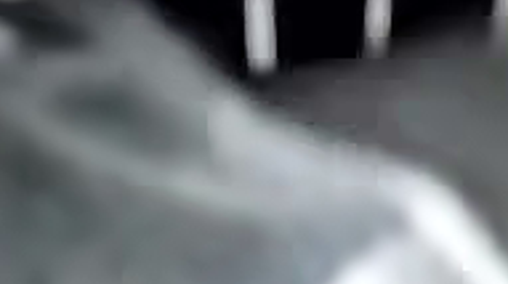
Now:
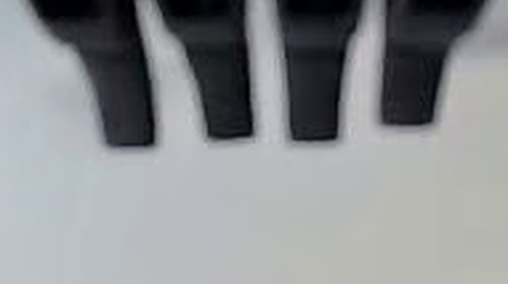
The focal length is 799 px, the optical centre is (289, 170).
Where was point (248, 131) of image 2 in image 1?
moved
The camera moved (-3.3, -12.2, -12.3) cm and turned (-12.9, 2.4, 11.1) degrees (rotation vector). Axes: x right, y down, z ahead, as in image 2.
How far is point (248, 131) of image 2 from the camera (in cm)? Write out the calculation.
Same point in image 1: it moved, so can't triangulate
Depth ≈ 14.2 cm
